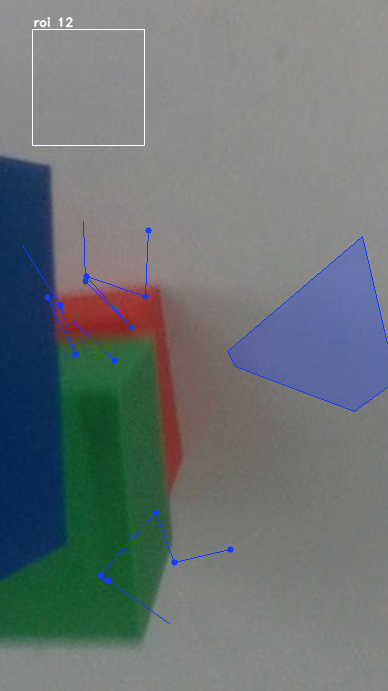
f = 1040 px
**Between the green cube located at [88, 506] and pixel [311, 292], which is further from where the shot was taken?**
pixel [311, 292]

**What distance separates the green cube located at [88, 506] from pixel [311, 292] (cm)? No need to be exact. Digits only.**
11

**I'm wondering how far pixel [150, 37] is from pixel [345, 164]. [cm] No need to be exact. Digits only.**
6

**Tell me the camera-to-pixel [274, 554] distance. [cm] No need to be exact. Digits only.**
29

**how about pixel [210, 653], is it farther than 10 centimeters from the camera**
Yep

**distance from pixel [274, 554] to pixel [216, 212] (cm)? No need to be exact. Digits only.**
9

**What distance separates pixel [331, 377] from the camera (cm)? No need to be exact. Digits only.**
28

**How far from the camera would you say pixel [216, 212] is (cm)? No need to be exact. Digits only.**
27

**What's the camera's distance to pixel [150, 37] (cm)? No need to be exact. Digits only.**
26

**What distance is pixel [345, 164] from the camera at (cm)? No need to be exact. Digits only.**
27

